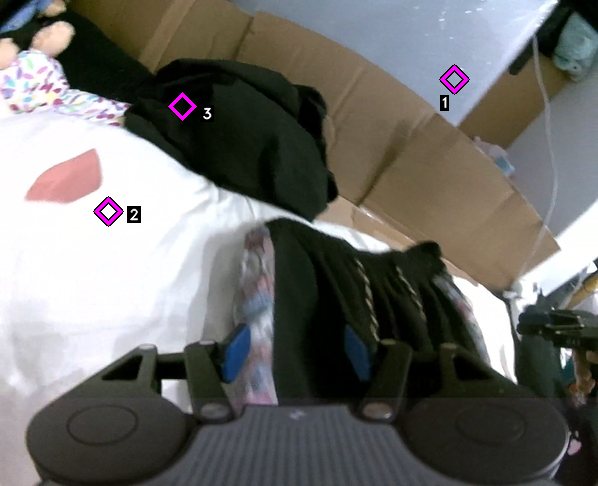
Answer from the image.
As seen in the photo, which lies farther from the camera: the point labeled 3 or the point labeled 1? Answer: the point labeled 1
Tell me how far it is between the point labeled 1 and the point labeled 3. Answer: 41.4 cm
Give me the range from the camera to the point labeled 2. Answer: 20.3 cm
